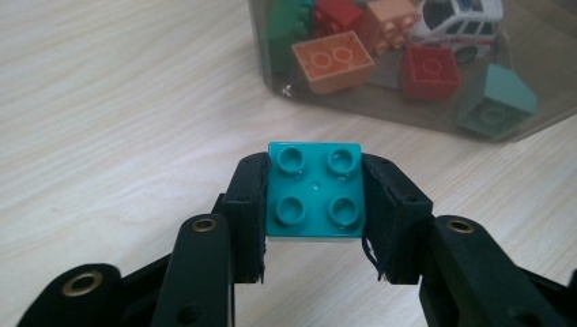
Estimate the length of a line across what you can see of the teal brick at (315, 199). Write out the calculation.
True size ~ 3.3 cm
Edges: (315, 143), (315, 239)
Size in the image = 239 - 143 = 96 px
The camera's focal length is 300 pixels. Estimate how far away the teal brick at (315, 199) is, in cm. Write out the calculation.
Distance = focal length * true size / size in the image = 300 * 3.3 / 96 = 10.3 cm
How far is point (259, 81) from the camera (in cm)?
22.3
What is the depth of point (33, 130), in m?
0.195
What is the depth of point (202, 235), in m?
0.068
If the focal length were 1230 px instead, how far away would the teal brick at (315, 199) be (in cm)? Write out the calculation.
Distance = focal length * true size / size in the image = 1230 * 3.3 / 96 = 42.3 cm
